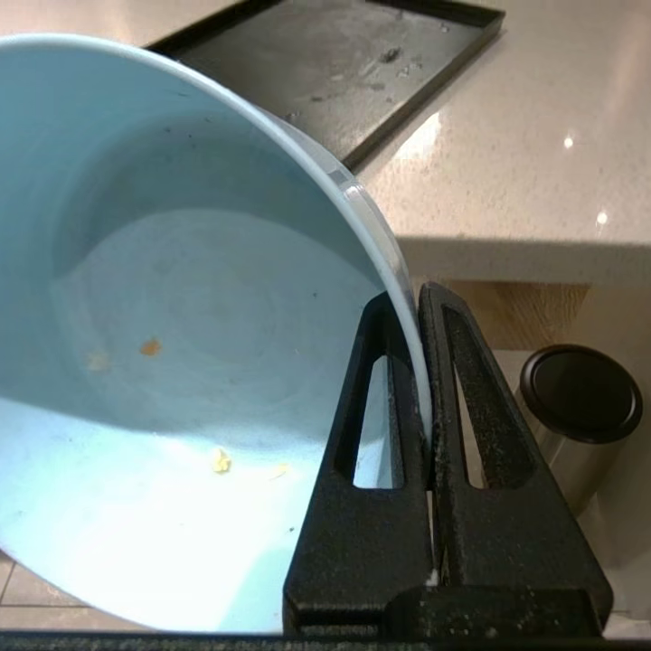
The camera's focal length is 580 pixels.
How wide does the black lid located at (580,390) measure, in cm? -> The black lid located at (580,390): about 20.3 centimetres.
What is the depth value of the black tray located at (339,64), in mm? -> The camera is 544 millimetres from the black tray located at (339,64).
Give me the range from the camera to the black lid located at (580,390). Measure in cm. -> 98.3 centimetres, roughly.
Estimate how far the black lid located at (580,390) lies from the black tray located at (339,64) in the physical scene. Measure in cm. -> Roughly 68.0 centimetres.
